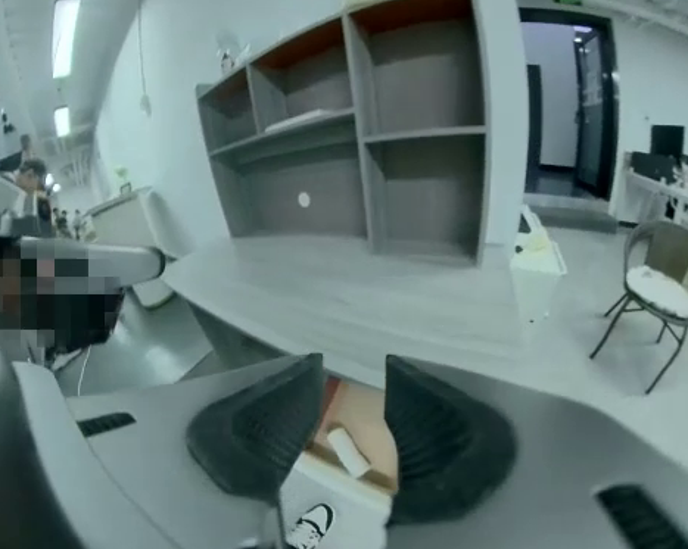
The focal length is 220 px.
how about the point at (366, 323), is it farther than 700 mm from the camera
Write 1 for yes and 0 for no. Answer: 0
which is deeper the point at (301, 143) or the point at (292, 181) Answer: Looks like the point at (292, 181).
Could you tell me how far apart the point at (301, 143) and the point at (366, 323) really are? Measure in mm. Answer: 561 mm or so.
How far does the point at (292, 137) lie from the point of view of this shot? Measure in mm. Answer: 602 mm from the camera.
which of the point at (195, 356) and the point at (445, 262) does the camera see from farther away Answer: The point at (195, 356) is the more distant one.
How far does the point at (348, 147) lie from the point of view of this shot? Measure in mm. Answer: It's 553 mm away.
